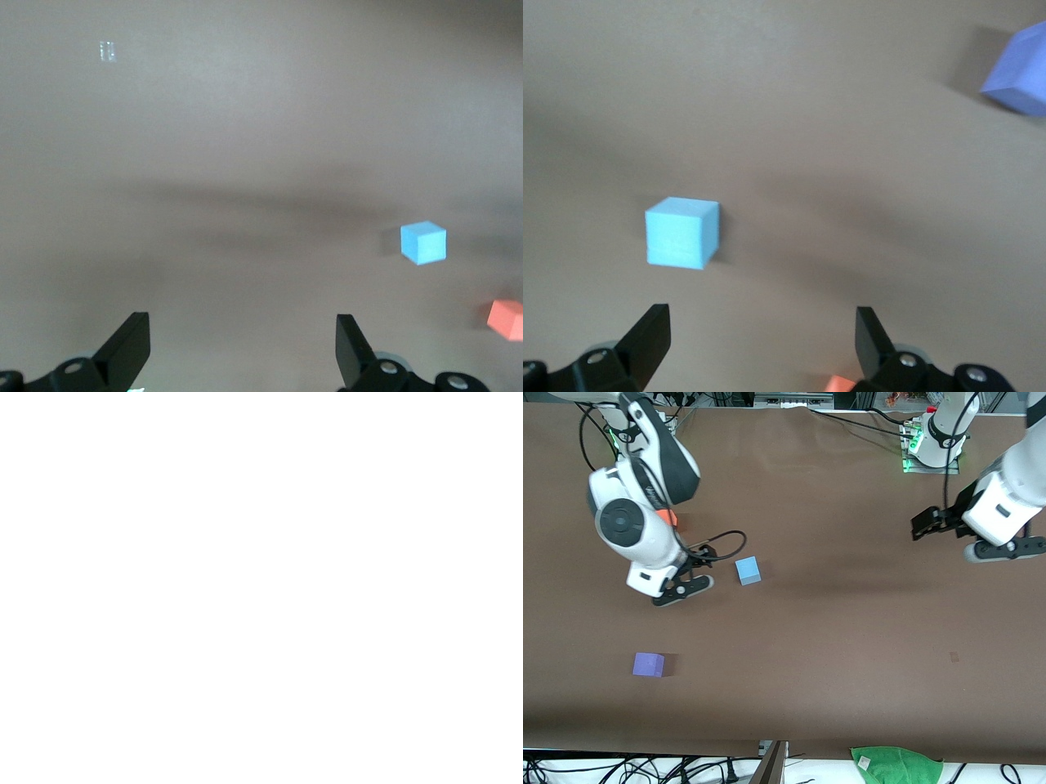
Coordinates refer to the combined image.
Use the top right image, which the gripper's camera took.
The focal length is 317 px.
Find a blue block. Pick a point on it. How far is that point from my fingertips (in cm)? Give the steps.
Where the fingertips would meet: pixel (765, 311), depth ≈ 16.4 cm
Blue block: pixel (682, 233), depth ≈ 32.7 cm
Forward = object depth − fingertip depth = 32.7 − 16.4 = 16.3 cm
Right of the fingertips ≈ -9.7 cm
Down from the fingertips ≈ -2.3 cm
Straight-line distance = √(forward² + right² + down²) = √(16.3² + (-9.7)² + (-2.3)²) = 19.1 cm
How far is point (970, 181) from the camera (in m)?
0.35
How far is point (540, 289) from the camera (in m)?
0.43
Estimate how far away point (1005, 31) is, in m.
0.31
